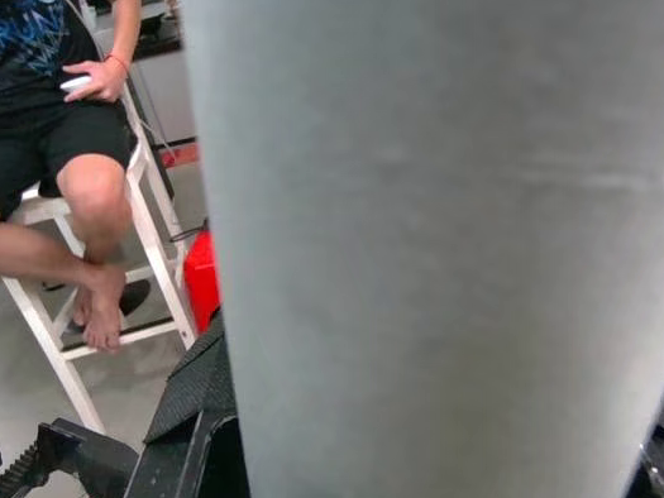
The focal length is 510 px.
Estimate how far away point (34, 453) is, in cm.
22.8
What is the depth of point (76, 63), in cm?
110.1
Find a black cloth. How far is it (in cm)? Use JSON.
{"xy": [17, 149], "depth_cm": 100.9}
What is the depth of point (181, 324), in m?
1.125
